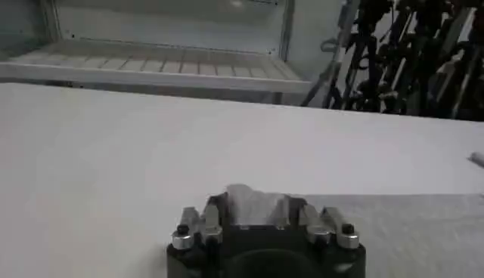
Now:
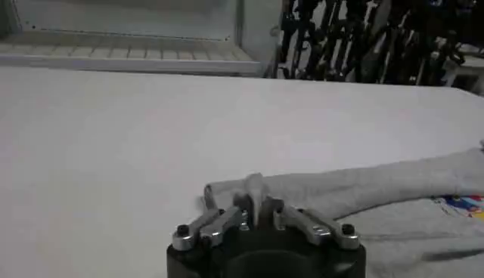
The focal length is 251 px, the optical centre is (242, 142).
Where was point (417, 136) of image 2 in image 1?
out of view
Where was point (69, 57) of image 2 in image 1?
[99, 69]
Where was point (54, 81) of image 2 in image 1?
[60, 106]
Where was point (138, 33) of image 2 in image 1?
[176, 44]
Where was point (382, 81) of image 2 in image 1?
[456, 107]
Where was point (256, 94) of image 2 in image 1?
[319, 134]
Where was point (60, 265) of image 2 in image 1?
out of view
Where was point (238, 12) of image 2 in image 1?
[286, 23]
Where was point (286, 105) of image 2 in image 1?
[365, 156]
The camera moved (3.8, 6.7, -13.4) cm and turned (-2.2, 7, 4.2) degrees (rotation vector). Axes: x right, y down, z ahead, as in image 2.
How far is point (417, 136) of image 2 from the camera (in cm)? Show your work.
In image 1: out of view, so can't triangulate
Depth ≈ 43.4 cm
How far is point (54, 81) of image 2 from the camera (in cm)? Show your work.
In image 1: (60, 106)
Lens distortion: small
Corrected for the turn = (60, 106) rotated by (2.2, -7, -4.2) degrees = (4, 108)
Parallax in x = 4 - 54 = -50 px
Pixels from centre = 4 - 242 = -238 px
Depth = (focal length * move right - pixels from centre * move ahead) / parallax = (251 * 3.8 - (-238) * (-13.4)) / (-50) = (953.8 - 3189.2) / (-50) = -2235.4 / (-50) = 44.7 cm
